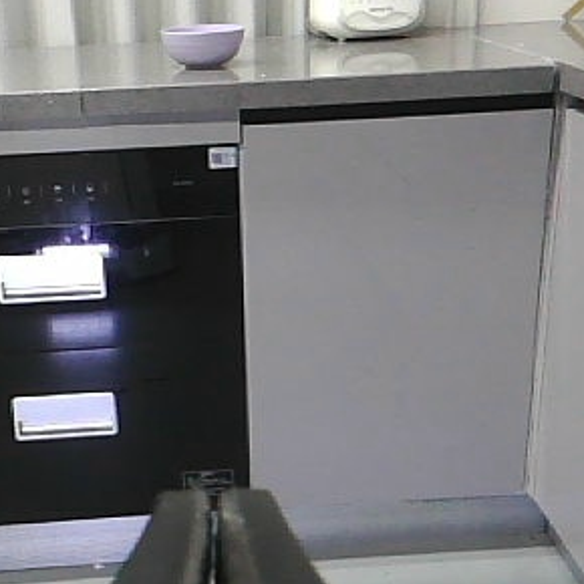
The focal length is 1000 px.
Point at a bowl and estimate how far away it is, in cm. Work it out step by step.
Location: (198, 45)
Endpoints: (164, 46), (240, 46)
Span in pixels = 240 - 164 = 76 px
Real span ≈ 11.7 cm
Depth = focal length · real span / span in pixels = 1000 · 11.7 / 76 = 153.9 cm
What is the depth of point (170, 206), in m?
1.485
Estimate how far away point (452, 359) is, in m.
1.599
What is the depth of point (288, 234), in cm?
150.4
